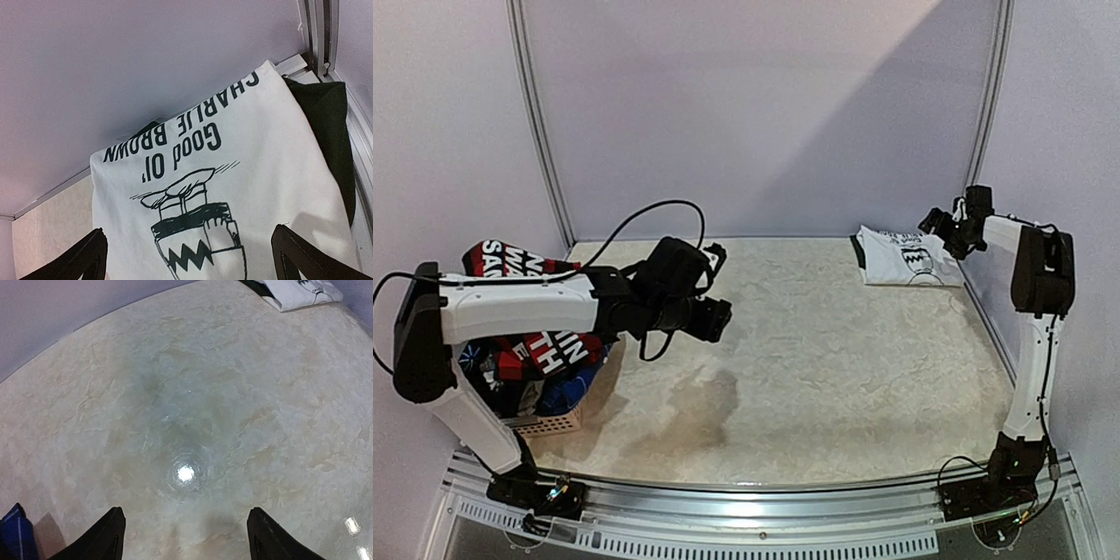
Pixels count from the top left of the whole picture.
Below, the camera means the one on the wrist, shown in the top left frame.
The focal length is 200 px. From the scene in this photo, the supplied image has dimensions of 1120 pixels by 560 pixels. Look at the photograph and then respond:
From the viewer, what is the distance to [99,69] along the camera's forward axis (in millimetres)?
170

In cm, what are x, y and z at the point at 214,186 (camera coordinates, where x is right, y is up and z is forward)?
(2.2, -3.8, 15.7)

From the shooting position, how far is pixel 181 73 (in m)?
0.200

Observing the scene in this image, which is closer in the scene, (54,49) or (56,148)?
(54,49)

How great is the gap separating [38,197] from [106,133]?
1.307 feet

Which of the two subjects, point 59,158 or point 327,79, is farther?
point 59,158

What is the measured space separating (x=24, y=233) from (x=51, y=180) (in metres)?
0.369

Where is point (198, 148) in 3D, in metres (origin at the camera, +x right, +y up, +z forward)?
(0.010, -0.009, 0.186)

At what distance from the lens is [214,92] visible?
23.7 centimetres

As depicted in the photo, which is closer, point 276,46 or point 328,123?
point 328,123

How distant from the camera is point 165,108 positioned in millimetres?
245

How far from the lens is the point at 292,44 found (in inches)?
7.37

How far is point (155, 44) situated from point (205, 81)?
76mm

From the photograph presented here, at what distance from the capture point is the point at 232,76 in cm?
21.8

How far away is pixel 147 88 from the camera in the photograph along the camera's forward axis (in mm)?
208

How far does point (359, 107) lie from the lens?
16.6 centimetres

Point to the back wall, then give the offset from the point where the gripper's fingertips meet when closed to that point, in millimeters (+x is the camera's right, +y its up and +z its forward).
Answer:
(116, 70), offset (-69, 119, 84)

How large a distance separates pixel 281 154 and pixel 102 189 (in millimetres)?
198
